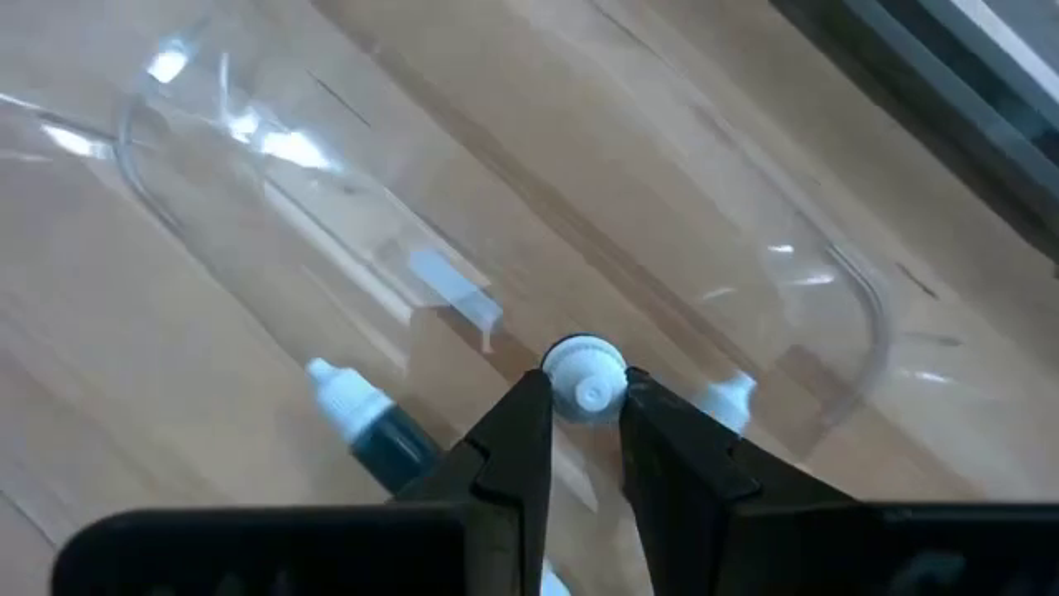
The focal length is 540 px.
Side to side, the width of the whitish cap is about 14mm.
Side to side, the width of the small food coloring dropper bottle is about 14mm.
